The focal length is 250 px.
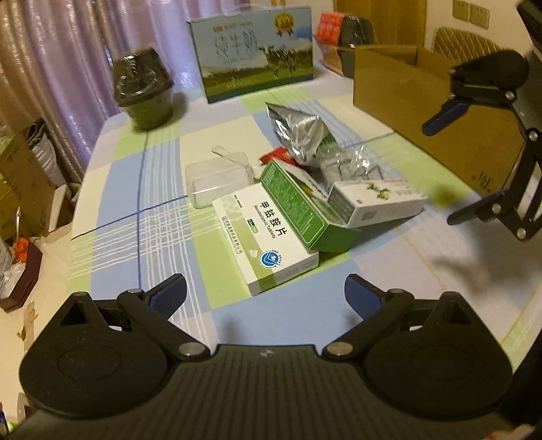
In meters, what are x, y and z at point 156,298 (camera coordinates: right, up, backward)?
(-0.050, -0.038, -0.103)

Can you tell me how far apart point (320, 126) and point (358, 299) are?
10.74 inches

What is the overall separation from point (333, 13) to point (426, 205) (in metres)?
0.566

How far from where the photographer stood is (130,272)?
259 mm

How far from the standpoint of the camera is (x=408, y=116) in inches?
13.69

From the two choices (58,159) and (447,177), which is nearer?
(447,177)

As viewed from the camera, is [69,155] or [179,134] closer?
[179,134]

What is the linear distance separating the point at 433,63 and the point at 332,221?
509 mm

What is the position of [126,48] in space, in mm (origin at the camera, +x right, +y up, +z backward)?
(-760, 901, -988)

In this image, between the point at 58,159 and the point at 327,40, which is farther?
the point at 58,159

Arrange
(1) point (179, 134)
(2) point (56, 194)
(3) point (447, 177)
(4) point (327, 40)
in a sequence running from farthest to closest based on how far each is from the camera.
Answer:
(2) point (56, 194), (4) point (327, 40), (1) point (179, 134), (3) point (447, 177)

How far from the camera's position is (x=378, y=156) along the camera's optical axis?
1.156 feet

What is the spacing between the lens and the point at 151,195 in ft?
1.124

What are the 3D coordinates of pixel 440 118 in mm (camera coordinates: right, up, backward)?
(161, 90, -183)

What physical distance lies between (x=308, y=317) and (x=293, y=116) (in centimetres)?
28.6

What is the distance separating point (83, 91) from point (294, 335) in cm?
157.6

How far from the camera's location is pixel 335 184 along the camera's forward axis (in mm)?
224

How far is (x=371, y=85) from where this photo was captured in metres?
0.390

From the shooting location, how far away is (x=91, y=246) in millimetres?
290

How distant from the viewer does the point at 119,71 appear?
368mm

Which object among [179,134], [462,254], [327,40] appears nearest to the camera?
[462,254]

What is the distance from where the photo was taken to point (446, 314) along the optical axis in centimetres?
6.9

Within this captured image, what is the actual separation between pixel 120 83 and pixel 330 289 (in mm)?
496
